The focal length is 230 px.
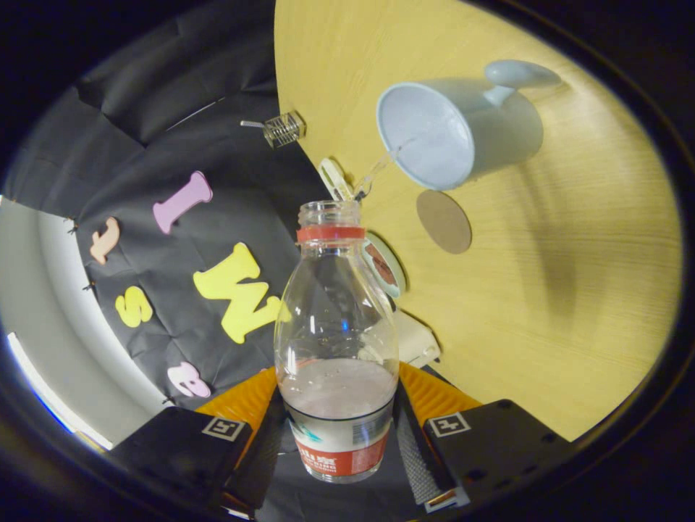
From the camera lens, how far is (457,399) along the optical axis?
80 mm

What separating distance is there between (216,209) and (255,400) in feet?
2.65

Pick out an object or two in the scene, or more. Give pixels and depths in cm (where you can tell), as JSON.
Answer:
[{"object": "small round tin", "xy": [386, 264]}, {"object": "small clear ribbed container", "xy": [284, 129]}, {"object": "clear plastic bottle", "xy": [337, 341]}, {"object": "pale blue cup", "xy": [445, 130]}, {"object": "round brown coaster", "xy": [443, 221], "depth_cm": 22.5}, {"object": "wooden table", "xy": [554, 290]}]

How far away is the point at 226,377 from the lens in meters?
0.76

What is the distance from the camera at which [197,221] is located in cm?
70.2

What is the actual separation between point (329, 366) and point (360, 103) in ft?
0.93

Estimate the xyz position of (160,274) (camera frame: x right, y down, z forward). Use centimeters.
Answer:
(-72.5, 5.8, 68.8)

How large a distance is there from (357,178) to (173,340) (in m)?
0.98

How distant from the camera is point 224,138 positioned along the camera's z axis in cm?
67.8

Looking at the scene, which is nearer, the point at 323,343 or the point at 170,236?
the point at 323,343

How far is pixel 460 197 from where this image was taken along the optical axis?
180 mm

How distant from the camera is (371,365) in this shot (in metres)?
0.09

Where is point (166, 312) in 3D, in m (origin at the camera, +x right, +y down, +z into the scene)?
(-0.723, 0.239, 0.705)

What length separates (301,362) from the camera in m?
0.09

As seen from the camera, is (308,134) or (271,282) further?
(271,282)

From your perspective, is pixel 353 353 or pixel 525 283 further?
pixel 525 283

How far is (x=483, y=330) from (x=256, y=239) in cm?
72.5

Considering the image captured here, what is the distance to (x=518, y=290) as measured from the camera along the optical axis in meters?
0.17
